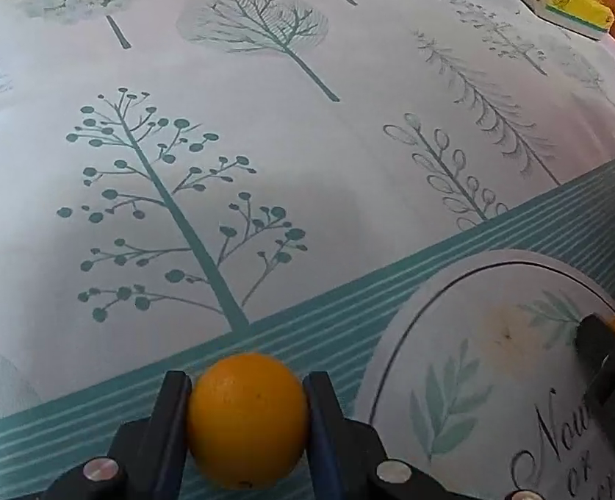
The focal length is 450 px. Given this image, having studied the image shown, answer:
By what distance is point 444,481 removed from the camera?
13.4cm

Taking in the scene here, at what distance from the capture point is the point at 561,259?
0.207 meters

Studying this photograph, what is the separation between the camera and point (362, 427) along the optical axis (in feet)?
0.301

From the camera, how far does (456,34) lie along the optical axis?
309mm

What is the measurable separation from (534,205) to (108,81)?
225 mm

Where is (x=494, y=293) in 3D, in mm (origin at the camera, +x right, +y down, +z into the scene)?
(81, 17, 182)

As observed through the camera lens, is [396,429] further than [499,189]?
No

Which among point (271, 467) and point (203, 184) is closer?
point (271, 467)

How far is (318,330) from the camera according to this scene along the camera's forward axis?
15.2cm

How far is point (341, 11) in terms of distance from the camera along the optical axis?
10.98 inches

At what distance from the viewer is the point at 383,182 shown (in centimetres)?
19.7

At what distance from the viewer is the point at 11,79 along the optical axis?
179 millimetres

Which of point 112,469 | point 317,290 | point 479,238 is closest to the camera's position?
point 112,469

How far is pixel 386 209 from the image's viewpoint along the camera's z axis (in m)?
0.188

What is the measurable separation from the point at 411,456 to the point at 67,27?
0.268m

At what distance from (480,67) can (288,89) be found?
16.1cm

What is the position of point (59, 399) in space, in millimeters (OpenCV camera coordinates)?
(-74, 45, 116)

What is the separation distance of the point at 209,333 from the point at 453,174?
14.2cm

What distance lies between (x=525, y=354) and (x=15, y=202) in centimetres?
21.3

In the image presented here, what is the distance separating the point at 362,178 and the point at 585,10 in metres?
0.455

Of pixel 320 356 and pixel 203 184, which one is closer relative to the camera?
pixel 320 356

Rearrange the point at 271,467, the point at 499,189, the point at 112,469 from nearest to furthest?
the point at 112,469, the point at 271,467, the point at 499,189

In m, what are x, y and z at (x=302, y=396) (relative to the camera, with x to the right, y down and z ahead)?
(-0.001, 0.035, 0.105)
